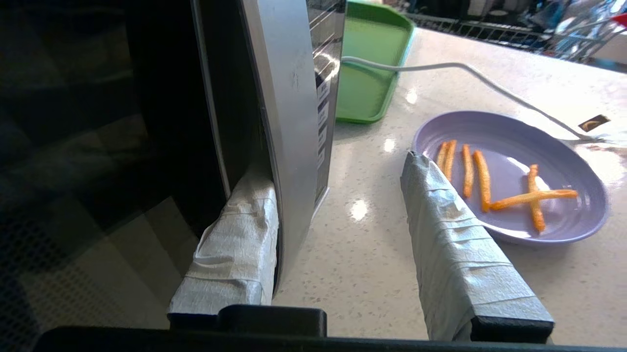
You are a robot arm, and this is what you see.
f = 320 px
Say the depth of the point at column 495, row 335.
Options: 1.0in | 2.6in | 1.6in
2.6in
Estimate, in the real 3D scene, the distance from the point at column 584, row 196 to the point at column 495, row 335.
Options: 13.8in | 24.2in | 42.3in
13.8in
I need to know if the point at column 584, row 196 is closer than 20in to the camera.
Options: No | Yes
Yes
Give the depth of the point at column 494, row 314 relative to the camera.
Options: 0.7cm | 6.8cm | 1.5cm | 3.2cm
6.8cm
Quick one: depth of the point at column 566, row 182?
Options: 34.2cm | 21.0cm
34.2cm
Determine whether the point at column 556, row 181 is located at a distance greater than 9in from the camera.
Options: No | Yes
Yes
